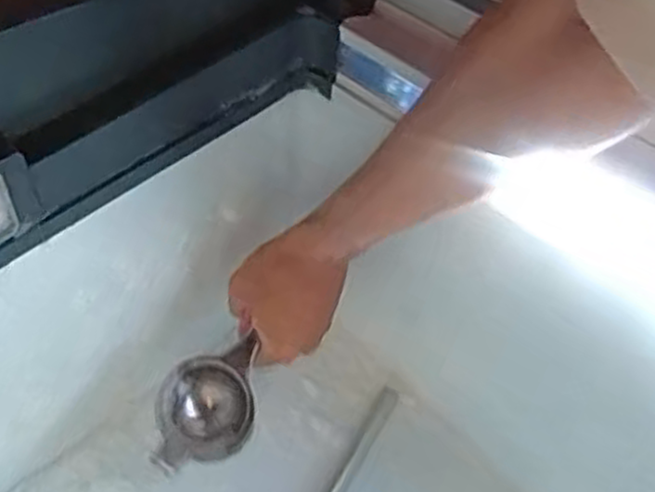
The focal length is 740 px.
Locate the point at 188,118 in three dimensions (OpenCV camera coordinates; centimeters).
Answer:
(-8.8, -8.1, 45.5)

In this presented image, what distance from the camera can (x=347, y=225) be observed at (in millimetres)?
439

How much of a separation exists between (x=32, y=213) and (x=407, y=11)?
268mm

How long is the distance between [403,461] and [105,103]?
0.38 metres

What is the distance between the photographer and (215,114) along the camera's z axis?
469 millimetres

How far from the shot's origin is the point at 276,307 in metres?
0.54

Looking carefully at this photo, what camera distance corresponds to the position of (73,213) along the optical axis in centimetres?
42.4

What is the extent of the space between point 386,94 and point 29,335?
11.13 inches

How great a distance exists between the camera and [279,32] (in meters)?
0.47

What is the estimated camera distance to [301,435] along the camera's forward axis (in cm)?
62.2

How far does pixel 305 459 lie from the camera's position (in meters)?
0.61

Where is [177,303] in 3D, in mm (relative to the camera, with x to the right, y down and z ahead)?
(-119, 45, 579)

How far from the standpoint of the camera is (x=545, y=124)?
33.2 centimetres

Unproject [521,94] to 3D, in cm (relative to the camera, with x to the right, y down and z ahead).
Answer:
(7.9, -6.5, 32.8)

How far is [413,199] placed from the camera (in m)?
0.41

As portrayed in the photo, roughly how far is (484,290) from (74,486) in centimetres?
38.4
